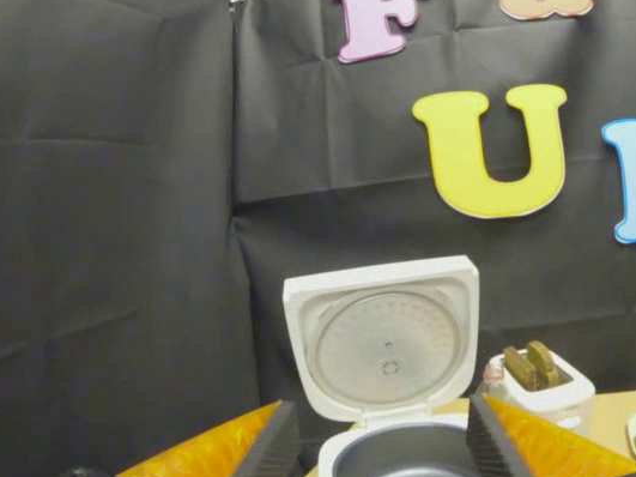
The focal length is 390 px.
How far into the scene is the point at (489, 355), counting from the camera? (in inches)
The depth is 32.3 inches.
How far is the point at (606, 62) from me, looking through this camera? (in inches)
Roughly 24.8 inches from the viewpoint.
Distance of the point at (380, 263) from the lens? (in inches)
It's 36.4 inches away.
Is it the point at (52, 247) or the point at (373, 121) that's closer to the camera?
Pretty sure it's the point at (52, 247).
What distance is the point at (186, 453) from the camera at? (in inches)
About 4.0 inches.
